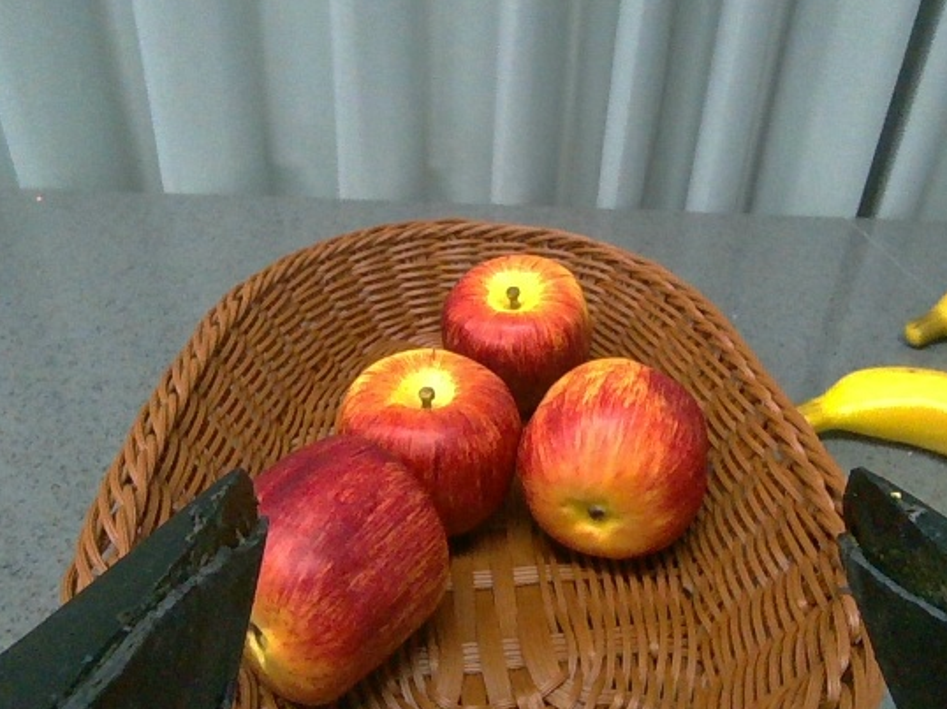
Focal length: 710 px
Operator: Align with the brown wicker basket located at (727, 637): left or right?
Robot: right
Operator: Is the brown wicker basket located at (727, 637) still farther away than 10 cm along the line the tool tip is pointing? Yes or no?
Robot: no
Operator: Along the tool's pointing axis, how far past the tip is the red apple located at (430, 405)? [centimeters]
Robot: about 13.1 cm
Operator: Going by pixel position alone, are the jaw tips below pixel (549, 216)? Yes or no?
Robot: yes
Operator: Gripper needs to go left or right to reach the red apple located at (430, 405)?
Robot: left
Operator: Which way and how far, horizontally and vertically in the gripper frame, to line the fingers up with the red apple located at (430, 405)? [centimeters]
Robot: 2.5 cm to the left and 8.1 cm down
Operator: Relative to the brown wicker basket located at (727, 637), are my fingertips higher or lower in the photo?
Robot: higher
